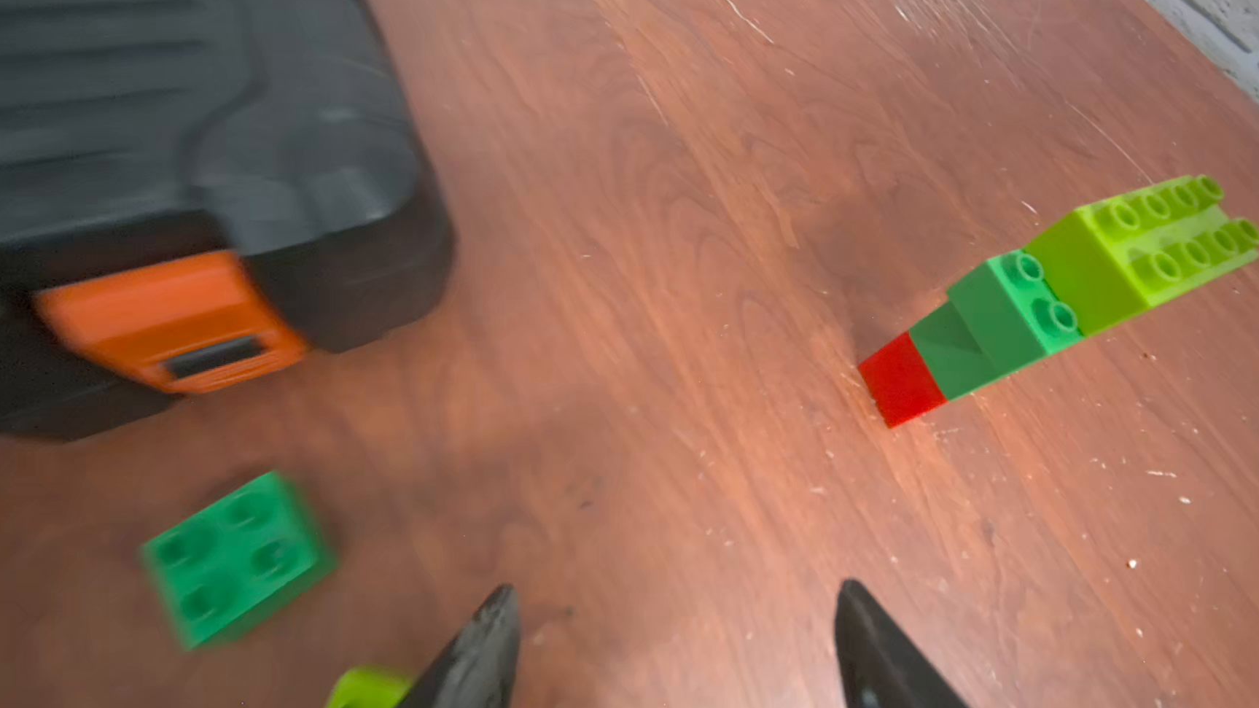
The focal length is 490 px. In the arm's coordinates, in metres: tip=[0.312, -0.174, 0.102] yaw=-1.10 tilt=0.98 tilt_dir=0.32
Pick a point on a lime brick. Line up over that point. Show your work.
Lime brick: at (356, 707)
Spot straight below the gripper: (625, 601)
Gap right in the image ~ -0.075 m
Gap up in the image ~ -0.024 m
Image right, in the arm's axes = (cos(yaw), sin(yaw)) = (cos(-1.10), sin(-1.10)) = (0.454, -0.891)
Image up, in the arm's axes = (-sin(yaw), cos(yaw)) = (0.891, 0.454)
Move = gap right * image right + gap up * image up = -0.075 * (0.454, -0.891) + (-0.024) * (0.891, 0.454) = (-0.055, 0.056) m
Target = tip + move = (0.312, -0.174) + (-0.055, 0.056) = (0.257, -0.118) m
Distance to move = sqrt((-0.055)**2 + 0.056**2) = 0.078 m
Lined up before the move (within 0.02 m)? 0.078 >= 0.02, so no
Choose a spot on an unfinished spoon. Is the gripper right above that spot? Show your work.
Unfinished spoon: at (1053, 294)
Spot straight below the gripper: (625, 601)
Gap right in the image ~ 0.119 m
Gap up in the image ~ 0.077 m
Image right, in the arm's axes = (cos(yaw), sin(yaw)) = (cos(-1.10), sin(-1.10)) = (0.454, -0.891)
Image up, in the arm's axes = (-sin(yaw), cos(yaw)) = (0.891, 0.454)
Move = gap right * image right + gap up * image up = 0.119 * (0.454, -0.891) + 0.077 * (0.891, 0.454) = (0.123, -0.071) m
Target = tip + move = (0.312, -0.174) + (0.123, -0.071) = (0.435, -0.245) m
Distance to move = sqrt(0.123**2 + (-0.071)**2) = 0.142 m
Lined up (within 0.02 m)? 0.142 >= 0.02, so no
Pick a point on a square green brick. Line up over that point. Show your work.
Square green brick: at (235, 555)
Spot straight below the gripper: (625, 601)
Gap right in the image ~ -0.116 m
Gap up in the image ~ 0.012 m
Image right, in the arm's axes = (cos(yaw), sin(yaw)) = (cos(-1.10), sin(-1.10)) = (0.454, -0.891)
Image up, in the arm's axes = (-sin(yaw), cos(yaw)) = (0.891, 0.454)
Move = gap right * image right + gap up * image up = -0.116 * (0.454, -0.891) + 0.012 * (0.891, 0.454) = (-0.042, 0.109) m
Target = tip + move = (0.312, -0.174) + (-0.042, 0.109) = (0.270, -0.065) m
Distance to move = sqrt((-0.042)**2 + 0.109**2) = 0.117 m
Lined up before the move (within 0.02 m)? 0.117 >= 0.02, so no
